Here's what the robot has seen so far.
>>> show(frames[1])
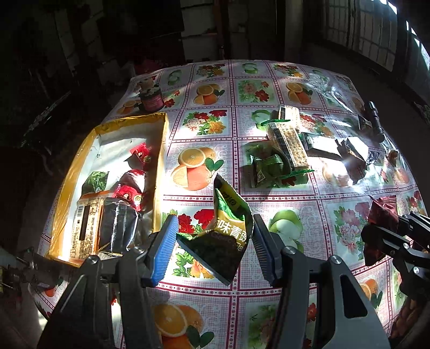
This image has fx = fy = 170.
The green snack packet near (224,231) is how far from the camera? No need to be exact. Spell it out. Ten centimetres.
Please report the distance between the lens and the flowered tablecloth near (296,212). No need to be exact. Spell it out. Twenty centimetres.
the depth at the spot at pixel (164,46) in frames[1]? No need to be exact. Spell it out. One hundred sixty-eight centimetres.
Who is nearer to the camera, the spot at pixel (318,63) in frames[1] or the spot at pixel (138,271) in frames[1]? The spot at pixel (138,271) in frames[1].
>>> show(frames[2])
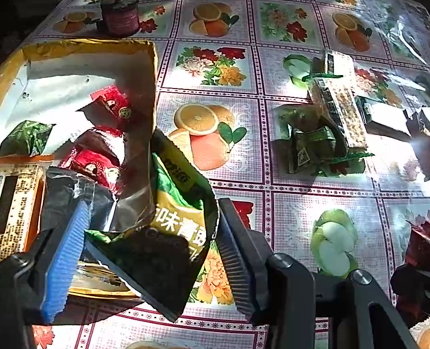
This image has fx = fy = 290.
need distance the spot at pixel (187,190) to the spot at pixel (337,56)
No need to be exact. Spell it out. Thirty-five centimetres.
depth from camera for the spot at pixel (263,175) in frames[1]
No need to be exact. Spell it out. Twenty-two centimetres.
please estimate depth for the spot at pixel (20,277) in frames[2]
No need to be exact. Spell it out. Six centimetres.
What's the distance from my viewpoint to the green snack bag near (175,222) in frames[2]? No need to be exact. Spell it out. Ten centimetres.
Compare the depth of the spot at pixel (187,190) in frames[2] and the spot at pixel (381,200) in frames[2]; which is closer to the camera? The spot at pixel (187,190) in frames[2].
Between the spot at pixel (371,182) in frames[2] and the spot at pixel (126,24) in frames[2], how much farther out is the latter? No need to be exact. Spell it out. Ten centimetres.
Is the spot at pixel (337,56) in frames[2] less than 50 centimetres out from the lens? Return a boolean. True
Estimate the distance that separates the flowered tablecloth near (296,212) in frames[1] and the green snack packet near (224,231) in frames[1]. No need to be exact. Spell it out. Fourteen centimetres.
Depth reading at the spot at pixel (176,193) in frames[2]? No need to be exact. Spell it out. Eleven centimetres.
